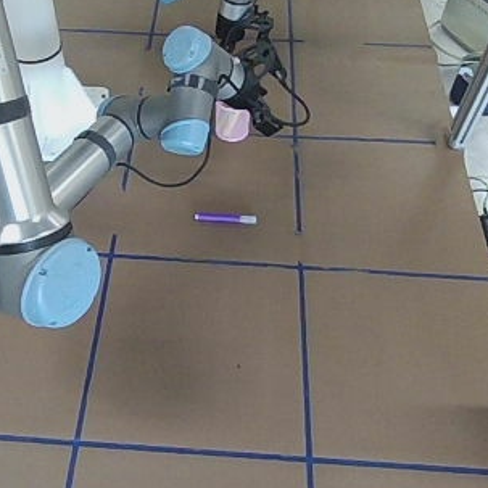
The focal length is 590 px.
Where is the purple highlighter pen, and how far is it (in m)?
(218, 218), 1.307 m
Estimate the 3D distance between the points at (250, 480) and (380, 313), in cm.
43.1
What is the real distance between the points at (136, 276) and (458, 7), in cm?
135.5
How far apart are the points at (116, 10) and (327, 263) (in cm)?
106.9
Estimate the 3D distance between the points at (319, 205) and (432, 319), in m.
0.35
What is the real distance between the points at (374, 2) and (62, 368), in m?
1.48
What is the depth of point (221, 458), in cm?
101.1
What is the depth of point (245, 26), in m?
1.41
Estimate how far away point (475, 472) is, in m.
1.00
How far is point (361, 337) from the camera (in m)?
1.15
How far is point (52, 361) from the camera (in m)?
1.12
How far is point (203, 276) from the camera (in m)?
1.23
